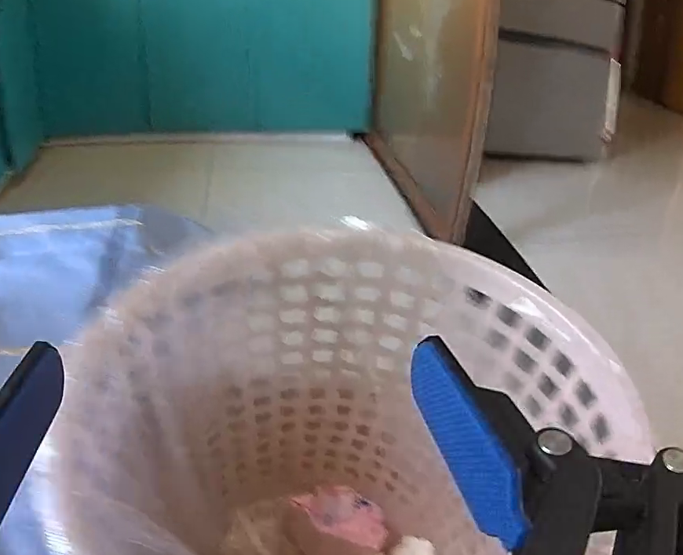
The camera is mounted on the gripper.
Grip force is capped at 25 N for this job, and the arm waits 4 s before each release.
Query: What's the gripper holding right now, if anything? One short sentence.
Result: The gripper is open and isn't holding anything.
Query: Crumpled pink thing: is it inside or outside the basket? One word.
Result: Inside
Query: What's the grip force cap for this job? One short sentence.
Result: The grip force is capped at 25 N.
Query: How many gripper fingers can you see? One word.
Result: Two
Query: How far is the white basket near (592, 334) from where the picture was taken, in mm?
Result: 255 mm
